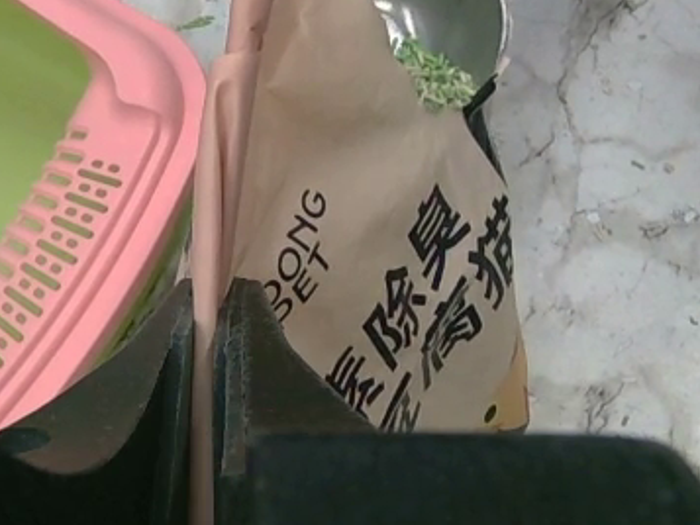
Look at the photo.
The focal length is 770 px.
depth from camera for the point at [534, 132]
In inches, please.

approx. 16.9in

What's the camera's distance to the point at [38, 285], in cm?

approx. 32.2cm

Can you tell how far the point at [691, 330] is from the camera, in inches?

approx. 15.3in

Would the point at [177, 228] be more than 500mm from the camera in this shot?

nope

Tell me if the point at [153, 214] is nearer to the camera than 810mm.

yep

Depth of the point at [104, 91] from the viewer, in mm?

approx. 350mm

